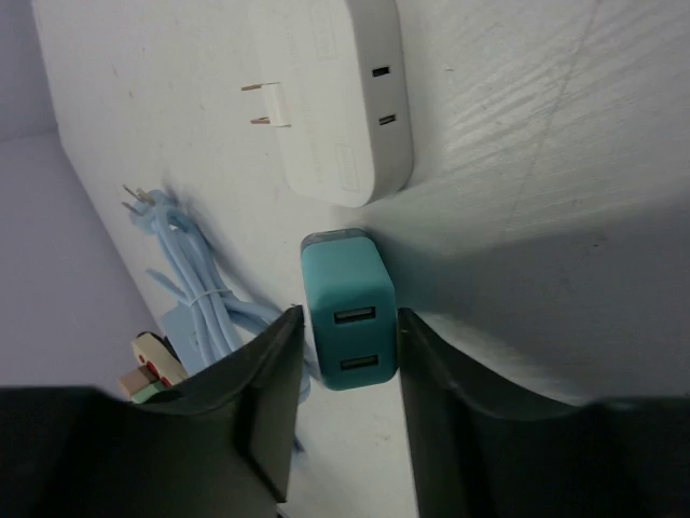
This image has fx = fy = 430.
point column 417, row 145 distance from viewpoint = 12.3 centimetres
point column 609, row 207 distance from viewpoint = 9.0 centimetres
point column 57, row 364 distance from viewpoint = 75.1 centimetres
